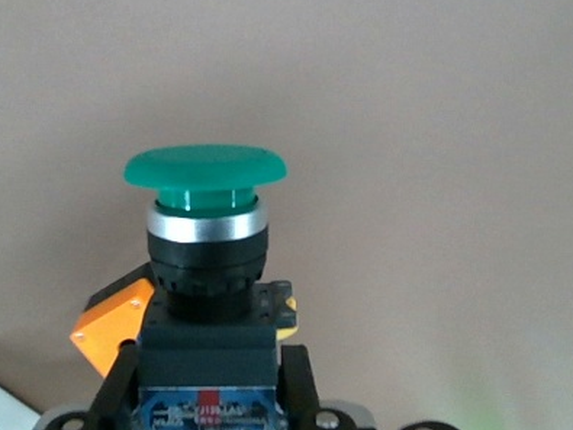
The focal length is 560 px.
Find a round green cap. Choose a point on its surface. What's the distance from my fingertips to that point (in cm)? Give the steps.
Where the fingertips would meet: pixel (212, 374), depth ~ 16.4 cm
Round green cap: pixel (199, 180), depth ~ 13.4 cm
Ahead = object depth - fingertip depth = 13.4 - 16.4 = -3.0 cm
Right of the fingertips ~ -0.1 cm
Down from the fingertips ~ -5.7 cm
Total distance = sqrt(ahead**2 + right**2 + down**2) = sqrt((-3.0)**2 + (-0.1)**2 + (-5.7)**2) = 6.4 cm
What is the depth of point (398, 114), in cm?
47.8
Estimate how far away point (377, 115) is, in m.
0.478
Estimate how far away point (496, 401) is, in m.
0.574
